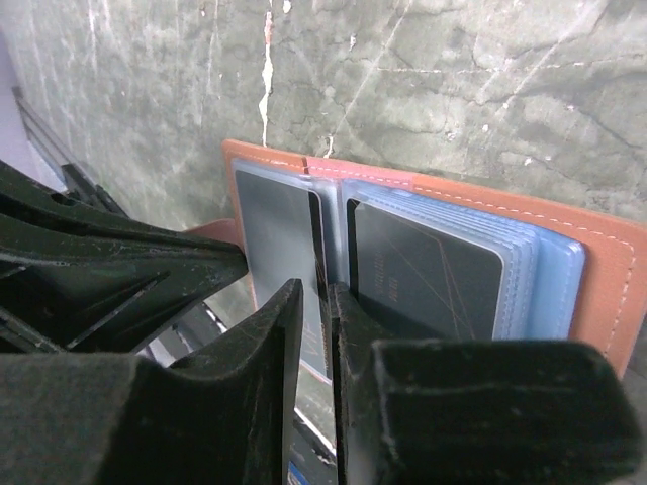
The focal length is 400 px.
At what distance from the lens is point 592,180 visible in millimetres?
83

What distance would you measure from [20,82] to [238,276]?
49.0 centimetres

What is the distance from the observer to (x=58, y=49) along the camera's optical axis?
1.068 feet

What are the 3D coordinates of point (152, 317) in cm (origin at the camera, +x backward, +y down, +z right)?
(-18.6, 3.7, -8.4)

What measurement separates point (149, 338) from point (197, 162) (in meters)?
0.093

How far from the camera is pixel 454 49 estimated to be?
9.4 centimetres

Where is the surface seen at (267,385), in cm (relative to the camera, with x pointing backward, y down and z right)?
(-7.5, 2.8, -1.2)

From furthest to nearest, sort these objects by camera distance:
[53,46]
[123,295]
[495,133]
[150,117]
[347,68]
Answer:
[53,46] → [150,117] → [123,295] → [347,68] → [495,133]

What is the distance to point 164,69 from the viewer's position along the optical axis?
0.203 meters

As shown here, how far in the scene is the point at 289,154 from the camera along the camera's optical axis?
15.2 cm

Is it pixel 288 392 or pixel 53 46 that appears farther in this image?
pixel 53 46

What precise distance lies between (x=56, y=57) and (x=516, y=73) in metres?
0.391

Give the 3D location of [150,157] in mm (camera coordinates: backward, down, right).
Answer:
(-259, -54, -119)

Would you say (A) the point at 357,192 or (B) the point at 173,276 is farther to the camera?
(B) the point at 173,276

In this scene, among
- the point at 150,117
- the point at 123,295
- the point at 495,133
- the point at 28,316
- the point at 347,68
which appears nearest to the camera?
the point at 495,133

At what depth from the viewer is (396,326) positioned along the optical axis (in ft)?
0.418

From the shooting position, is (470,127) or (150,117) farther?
(150,117)

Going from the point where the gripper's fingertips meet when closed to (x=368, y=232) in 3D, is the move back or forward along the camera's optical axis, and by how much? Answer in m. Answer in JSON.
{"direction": "back", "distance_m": 0.027}

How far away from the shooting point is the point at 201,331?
0.302 meters

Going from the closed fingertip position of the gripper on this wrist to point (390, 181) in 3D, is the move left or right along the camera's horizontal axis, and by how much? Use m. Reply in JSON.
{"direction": "right", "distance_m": 0.021}

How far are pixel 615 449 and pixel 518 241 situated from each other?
2.62 inches

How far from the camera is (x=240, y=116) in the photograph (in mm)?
168

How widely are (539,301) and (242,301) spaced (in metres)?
0.172

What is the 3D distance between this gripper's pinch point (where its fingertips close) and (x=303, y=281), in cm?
1.6

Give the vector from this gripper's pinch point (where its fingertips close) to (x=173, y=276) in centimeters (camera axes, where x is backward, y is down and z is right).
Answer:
(-2.7, 0.0, -6.7)

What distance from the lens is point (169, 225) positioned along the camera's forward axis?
0.276 meters

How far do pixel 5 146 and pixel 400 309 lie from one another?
2.140 feet
